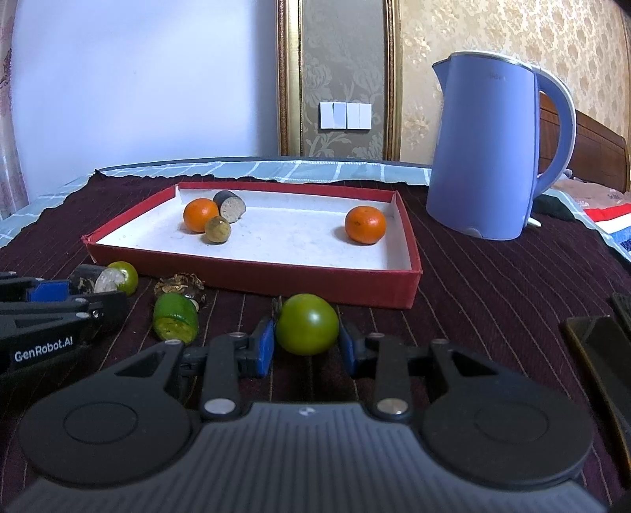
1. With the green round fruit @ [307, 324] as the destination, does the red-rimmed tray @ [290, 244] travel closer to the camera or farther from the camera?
Closer.
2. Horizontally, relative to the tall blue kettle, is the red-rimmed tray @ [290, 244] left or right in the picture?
Left.
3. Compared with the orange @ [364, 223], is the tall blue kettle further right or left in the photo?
Right.
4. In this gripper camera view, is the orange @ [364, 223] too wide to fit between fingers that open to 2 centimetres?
Yes.
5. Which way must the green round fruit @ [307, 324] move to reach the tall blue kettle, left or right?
Right.
